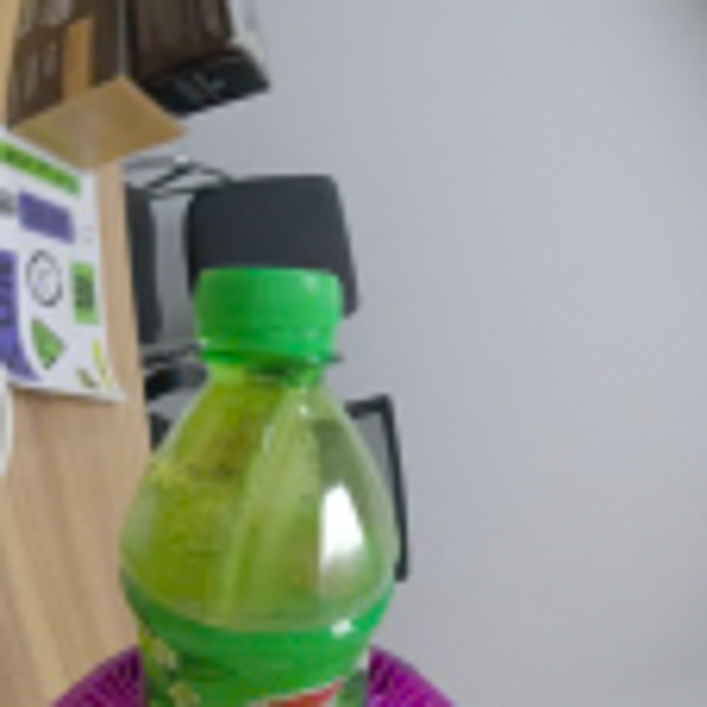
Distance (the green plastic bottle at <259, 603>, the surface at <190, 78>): 0.3 metres.
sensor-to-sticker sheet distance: 0.3 metres.
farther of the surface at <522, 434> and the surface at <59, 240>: The surface at <522, 434>.
